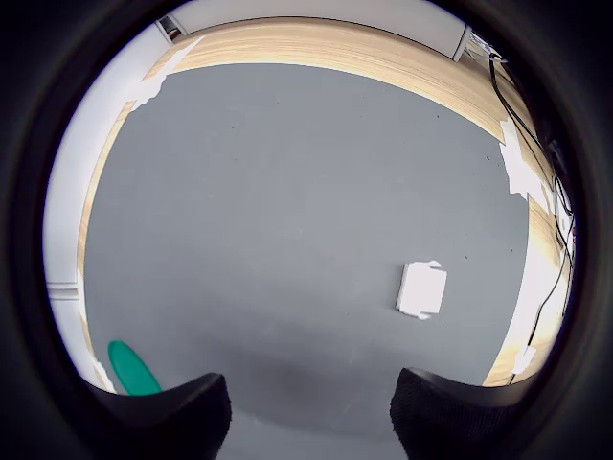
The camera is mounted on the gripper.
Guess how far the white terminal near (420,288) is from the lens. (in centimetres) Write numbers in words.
Thirteen centimetres
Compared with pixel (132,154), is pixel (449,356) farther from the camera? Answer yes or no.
No
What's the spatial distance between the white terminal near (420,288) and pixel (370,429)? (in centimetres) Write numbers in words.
Eleven centimetres
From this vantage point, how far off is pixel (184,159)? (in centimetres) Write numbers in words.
Sixteen centimetres
